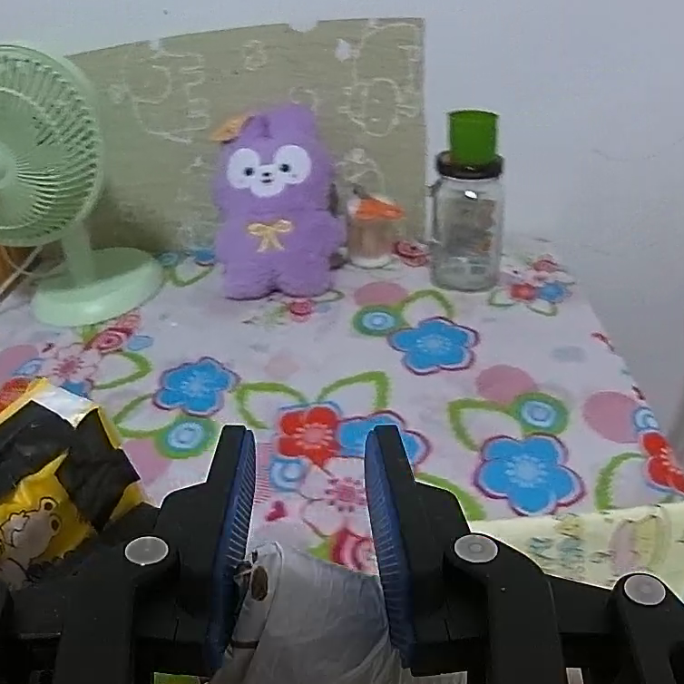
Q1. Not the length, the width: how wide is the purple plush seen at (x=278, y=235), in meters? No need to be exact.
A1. 0.12 m.

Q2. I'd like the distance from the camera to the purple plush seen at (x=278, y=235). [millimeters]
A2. 579 mm.

